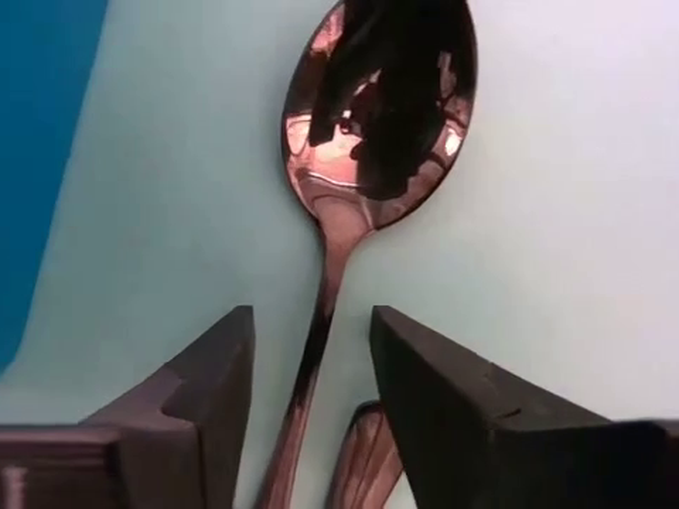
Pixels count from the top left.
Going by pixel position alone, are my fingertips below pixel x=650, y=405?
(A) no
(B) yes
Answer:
A
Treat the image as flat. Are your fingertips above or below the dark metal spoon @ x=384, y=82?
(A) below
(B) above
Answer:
A
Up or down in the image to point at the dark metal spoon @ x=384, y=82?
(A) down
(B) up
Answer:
B
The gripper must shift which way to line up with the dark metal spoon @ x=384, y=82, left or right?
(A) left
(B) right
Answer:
B
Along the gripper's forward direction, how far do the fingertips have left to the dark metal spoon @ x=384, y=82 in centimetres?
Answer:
0.8 centimetres
